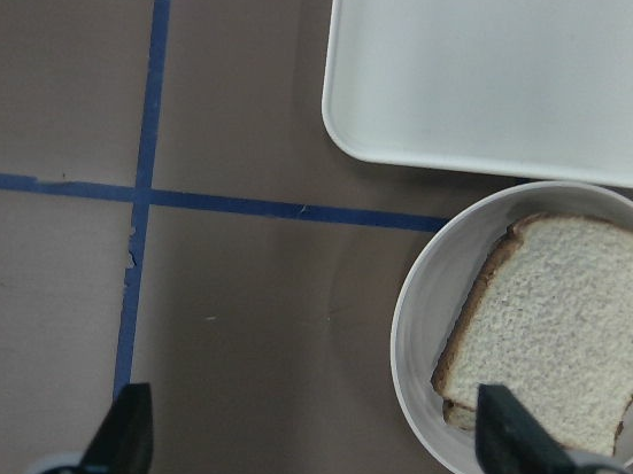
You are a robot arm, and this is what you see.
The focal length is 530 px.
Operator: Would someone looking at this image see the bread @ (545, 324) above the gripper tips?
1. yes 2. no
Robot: 1
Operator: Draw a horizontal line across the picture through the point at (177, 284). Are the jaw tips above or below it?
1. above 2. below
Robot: 2
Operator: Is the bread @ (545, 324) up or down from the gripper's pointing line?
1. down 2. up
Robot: 1
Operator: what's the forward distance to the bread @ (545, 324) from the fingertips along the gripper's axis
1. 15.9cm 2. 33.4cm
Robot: 1
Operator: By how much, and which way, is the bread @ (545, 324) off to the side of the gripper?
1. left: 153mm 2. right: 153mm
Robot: 2
